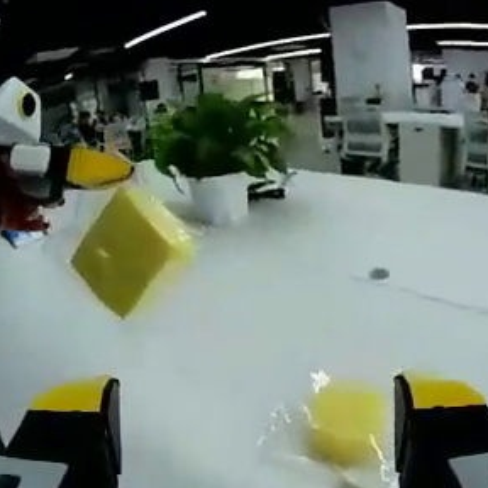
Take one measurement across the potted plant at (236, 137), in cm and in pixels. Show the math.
Real size: about 27.8 cm
Opposite edges: (188, 178), (275, 105)
Size in pixels = sqrt((275 - 188)^2 + (178 - 105)^2) = 114 px
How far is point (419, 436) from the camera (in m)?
0.067
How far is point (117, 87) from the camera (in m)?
5.589
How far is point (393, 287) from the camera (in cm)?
55.1
